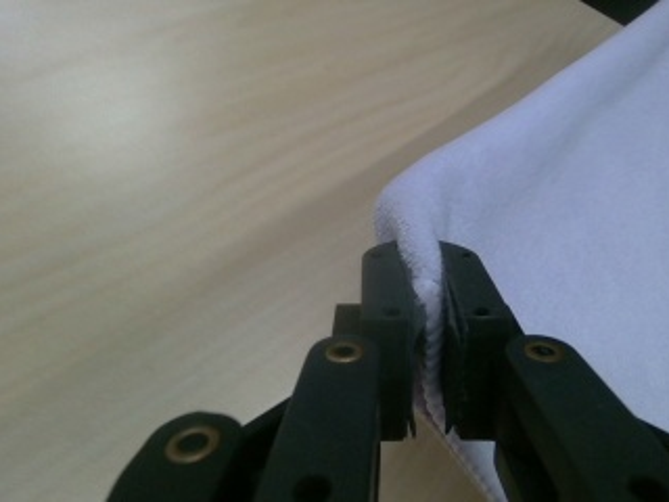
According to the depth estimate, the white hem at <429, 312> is ninety-three millimetres from the camera.
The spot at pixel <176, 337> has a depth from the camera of one hundred eighty-one millimetres.
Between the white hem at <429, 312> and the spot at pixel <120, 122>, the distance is two hundred seventeen millimetres.
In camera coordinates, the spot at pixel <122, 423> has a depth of one hundred sixty millimetres.
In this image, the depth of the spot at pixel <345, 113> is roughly two hundred eighty-seven millimetres.
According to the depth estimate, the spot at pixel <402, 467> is one hundred sixty-six millimetres from the camera.
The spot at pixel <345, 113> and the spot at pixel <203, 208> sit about one hundred sixteen millimetres from each other.
